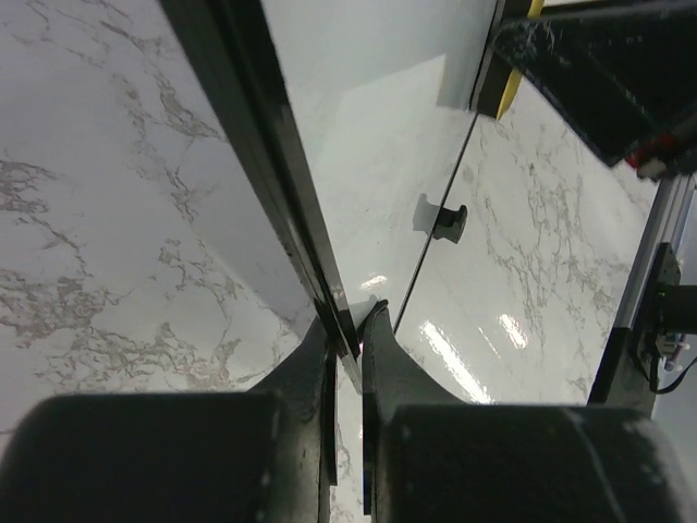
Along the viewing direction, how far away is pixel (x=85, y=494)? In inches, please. 1.2 in.
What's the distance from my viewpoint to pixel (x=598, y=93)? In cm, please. 19.1 cm.
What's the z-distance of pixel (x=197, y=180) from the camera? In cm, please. 19.8 cm.
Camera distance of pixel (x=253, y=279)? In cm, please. 21.4 cm.
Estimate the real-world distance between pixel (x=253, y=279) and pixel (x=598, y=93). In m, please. 0.183 m.
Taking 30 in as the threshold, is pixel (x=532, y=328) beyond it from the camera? Nope.
